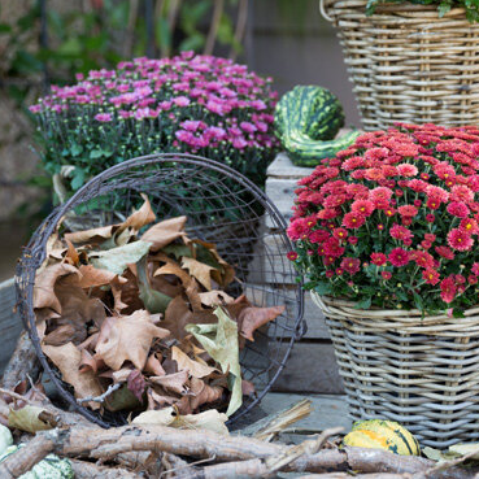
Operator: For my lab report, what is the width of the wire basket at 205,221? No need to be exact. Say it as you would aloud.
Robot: one foot
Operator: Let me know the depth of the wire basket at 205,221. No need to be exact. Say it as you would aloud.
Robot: six feet
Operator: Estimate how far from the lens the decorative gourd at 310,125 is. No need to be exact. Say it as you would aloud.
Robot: six feet
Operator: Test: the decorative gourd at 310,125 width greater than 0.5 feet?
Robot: no
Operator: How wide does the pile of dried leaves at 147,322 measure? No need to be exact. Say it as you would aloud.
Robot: one foot
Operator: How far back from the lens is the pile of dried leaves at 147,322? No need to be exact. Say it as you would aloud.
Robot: five feet
